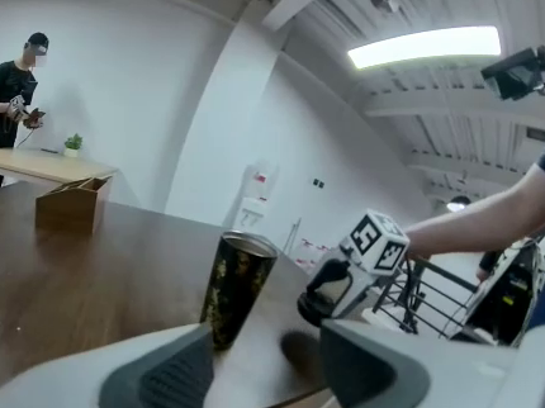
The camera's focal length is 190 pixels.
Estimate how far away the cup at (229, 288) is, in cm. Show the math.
Actual span ≈ 6.9 cm
Edges: (209, 279), (255, 300)
Apparent span = √((255 − 209)² + (300 − 279)²) = 51 px
Distance = focal length × actual span ÷ apparent span = 190 × 6.9 ÷ 51 = 25.7 cm
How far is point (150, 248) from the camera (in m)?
0.471
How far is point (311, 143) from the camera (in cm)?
228.3
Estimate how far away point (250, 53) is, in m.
1.443
